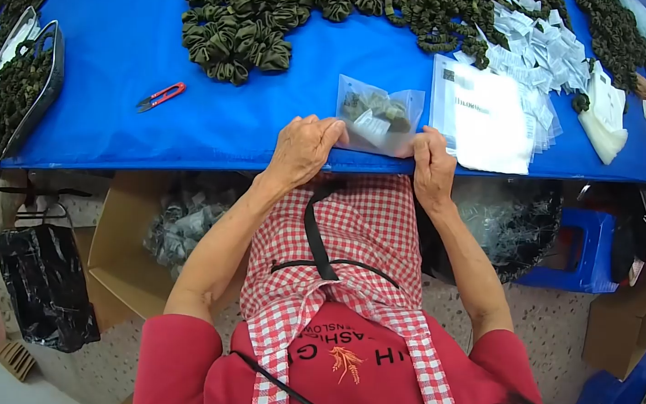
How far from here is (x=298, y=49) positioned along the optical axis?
41.9 cm

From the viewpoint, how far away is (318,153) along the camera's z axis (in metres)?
0.35

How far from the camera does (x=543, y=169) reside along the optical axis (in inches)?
17.02

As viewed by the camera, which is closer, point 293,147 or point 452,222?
point 293,147

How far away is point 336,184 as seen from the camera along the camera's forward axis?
63.4 cm

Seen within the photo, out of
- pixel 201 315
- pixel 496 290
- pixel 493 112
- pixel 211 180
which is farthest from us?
pixel 211 180

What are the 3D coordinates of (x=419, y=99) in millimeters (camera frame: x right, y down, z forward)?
(139, -144, 367)

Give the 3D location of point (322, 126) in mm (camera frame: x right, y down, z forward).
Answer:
(-1, -96, 351)

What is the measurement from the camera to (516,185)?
34.53 inches

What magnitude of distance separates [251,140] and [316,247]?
0.703 ft

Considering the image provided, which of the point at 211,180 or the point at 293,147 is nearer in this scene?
the point at 293,147

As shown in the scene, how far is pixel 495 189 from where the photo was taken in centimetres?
93.9

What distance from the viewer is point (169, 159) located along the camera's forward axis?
1.340ft

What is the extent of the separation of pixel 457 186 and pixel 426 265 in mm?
321

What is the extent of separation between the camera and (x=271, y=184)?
1.175 feet

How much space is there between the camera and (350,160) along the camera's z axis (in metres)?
0.42

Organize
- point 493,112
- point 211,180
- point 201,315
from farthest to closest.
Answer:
point 211,180 > point 493,112 > point 201,315

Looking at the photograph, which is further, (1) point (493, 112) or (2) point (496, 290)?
(1) point (493, 112)

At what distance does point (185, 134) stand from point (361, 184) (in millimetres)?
377

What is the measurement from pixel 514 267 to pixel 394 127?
63.7cm

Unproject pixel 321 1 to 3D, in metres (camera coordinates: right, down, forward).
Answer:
(-0.001, -0.339, 0.392)

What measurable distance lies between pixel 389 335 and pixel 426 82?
385 millimetres

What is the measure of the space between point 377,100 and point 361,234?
11.54 inches
